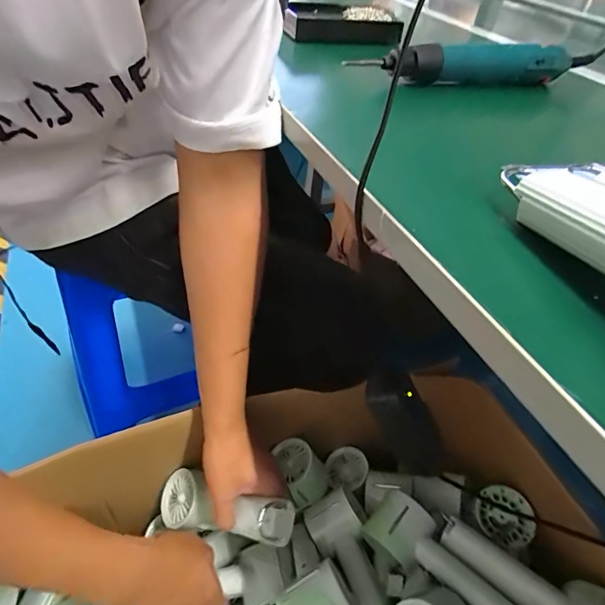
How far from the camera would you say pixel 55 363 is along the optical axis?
995 mm

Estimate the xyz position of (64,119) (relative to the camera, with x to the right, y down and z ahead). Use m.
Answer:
(-0.167, -0.128, 0.290)

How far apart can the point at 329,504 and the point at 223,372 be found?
0.733 feet

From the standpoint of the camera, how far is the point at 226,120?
30.6 cm

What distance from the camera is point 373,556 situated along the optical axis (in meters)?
0.48

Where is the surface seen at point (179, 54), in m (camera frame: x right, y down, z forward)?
(-0.082, -0.165, 0.276)

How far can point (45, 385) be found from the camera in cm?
95.9

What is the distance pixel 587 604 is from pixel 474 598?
98 millimetres

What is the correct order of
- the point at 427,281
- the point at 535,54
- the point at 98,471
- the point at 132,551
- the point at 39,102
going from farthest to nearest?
the point at 98,471, the point at 535,54, the point at 132,551, the point at 39,102, the point at 427,281

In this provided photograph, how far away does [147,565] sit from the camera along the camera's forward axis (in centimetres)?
35.9

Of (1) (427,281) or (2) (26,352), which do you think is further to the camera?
(2) (26,352)

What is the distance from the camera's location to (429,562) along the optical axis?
43.7cm

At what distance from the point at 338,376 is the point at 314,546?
0.20 meters

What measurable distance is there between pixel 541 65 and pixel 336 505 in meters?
0.52

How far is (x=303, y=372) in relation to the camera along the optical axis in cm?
49.8

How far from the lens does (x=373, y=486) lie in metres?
0.54

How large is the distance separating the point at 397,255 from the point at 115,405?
2.155 feet

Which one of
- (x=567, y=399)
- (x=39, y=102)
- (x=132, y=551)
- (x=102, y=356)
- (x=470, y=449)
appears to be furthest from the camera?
(x=102, y=356)

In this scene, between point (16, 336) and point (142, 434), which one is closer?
point (142, 434)

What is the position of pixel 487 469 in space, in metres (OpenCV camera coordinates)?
(0.225, 0.203, 0.505)

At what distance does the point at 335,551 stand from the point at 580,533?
25.1 centimetres

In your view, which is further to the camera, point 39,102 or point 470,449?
point 470,449

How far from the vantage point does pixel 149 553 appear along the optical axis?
0.37 m
